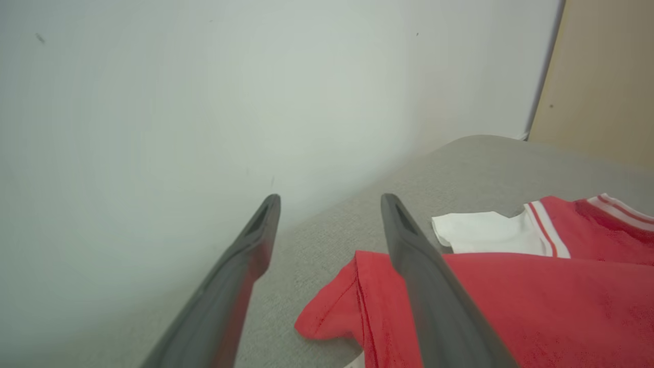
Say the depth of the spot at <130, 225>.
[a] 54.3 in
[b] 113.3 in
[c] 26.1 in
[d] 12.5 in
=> [d] 12.5 in
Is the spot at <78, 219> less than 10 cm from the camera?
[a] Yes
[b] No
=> [b] No
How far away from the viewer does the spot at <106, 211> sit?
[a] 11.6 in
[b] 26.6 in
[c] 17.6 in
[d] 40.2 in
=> [a] 11.6 in
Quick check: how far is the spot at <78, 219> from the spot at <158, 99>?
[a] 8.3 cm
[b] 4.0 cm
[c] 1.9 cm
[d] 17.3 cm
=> [d] 17.3 cm
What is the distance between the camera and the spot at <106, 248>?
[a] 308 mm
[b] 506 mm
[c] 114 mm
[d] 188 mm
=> [a] 308 mm
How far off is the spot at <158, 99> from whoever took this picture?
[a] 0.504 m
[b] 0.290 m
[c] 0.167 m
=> [b] 0.290 m
